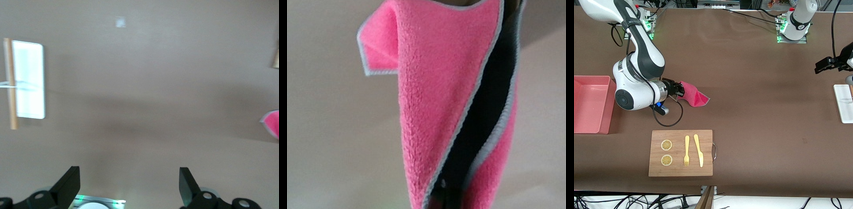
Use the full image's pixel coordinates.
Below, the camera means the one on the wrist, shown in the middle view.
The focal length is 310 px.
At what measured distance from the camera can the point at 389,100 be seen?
39.0 centimetres

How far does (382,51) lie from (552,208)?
0.453 metres

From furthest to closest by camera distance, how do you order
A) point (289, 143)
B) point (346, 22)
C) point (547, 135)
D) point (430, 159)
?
point (289, 143) > point (547, 135) > point (346, 22) > point (430, 159)

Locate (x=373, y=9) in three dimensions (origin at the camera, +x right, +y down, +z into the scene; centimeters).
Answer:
(-5.1, -9.2, 30.3)

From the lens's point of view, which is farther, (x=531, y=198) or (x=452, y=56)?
(x=531, y=198)

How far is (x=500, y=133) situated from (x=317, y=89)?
0.275m

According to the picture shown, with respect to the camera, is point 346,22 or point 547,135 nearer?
point 346,22

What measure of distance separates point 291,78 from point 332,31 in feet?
0.303

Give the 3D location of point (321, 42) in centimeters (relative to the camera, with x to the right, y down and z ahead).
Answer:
(-10.9, -6.6, 33.6)

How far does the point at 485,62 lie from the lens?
0.657 feet

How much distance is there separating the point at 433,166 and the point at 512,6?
0.181 meters

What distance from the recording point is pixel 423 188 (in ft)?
0.517

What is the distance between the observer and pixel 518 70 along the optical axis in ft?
1.102

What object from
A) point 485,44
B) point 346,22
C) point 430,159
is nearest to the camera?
point 430,159

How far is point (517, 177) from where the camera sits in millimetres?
494

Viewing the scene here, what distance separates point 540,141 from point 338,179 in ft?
1.092

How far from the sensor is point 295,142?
469 mm

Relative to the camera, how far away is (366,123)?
0.425 m

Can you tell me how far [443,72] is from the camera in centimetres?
20.7

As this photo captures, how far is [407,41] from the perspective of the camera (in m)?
0.234

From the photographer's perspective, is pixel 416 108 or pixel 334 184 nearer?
pixel 416 108

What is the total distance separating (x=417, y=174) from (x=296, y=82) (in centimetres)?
27.0

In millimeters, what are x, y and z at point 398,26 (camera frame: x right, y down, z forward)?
(-22, -64, 254)
